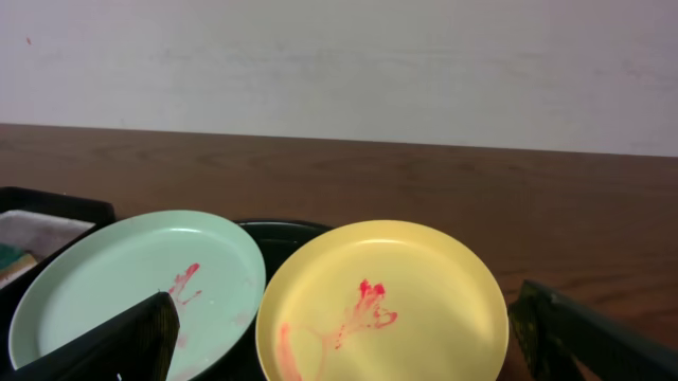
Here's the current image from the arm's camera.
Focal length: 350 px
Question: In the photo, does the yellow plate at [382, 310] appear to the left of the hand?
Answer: Nope.

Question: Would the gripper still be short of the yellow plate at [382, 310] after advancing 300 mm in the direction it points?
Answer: Nope.

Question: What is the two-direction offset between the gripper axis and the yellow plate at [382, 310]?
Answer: Right: 37 mm, then down: 135 mm.

